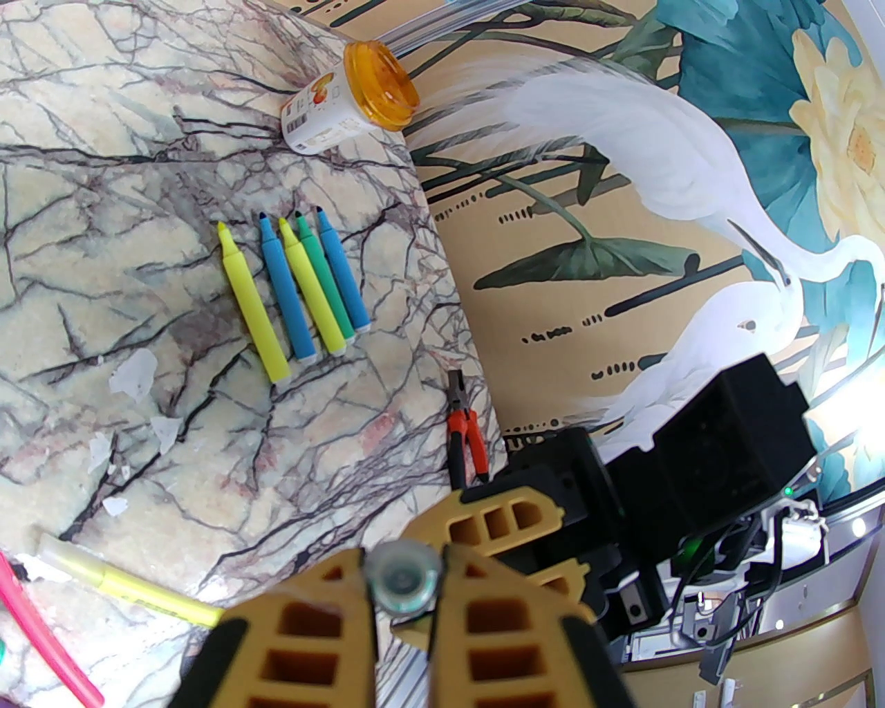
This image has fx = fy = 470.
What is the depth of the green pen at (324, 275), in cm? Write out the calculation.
True size ≈ 12.2 cm
Edge pixels: (296, 211), (354, 340)
Size in the image = √((354 − 296)² + (340 − 211)²) = 141 px
Distance = focal length × true size ÷ size in the image = 470 × 12.2 ÷ 141 = 40.7 cm
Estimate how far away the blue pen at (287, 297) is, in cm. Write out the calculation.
True size ≈ 12.2 cm
Edge pixels: (261, 213), (308, 363)
Size in the image = √((308 − 261)² + (363 − 213)²) = 157 px
Distance = focal length × true size ÷ size in the image = 470 × 12.2 ÷ 157 = 36.5 cm
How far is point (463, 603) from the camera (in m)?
0.066
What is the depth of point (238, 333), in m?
0.303
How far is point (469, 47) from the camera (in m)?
0.624
